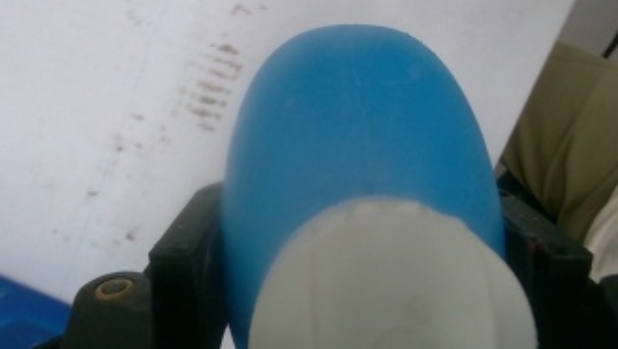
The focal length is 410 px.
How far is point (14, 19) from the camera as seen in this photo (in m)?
0.35

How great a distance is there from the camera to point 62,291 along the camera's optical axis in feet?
1.19

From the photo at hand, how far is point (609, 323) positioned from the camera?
0.206 ft

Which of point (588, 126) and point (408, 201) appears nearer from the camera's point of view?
point (408, 201)

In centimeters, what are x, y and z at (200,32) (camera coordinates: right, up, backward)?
(-9.0, 11.8, -34.0)

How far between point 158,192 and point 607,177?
47.4 cm

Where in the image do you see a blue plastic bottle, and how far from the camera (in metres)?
[354, 145], 0.072 metres

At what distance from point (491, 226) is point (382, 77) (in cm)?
3.5

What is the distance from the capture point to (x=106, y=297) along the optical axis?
6.7cm

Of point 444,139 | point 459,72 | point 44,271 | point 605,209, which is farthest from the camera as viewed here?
point 605,209

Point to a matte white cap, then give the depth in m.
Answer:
[391,303], 0.054 m

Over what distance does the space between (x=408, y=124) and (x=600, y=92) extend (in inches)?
19.09

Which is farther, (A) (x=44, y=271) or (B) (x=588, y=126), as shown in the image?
(B) (x=588, y=126)

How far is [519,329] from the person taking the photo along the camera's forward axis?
0.187 ft

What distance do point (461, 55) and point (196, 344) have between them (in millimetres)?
321

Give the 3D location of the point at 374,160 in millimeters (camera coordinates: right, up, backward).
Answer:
(11, 2, -70)

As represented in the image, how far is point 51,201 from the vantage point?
0.36 metres

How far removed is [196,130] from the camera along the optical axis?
1.136 feet

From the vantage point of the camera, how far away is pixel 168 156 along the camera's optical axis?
349mm
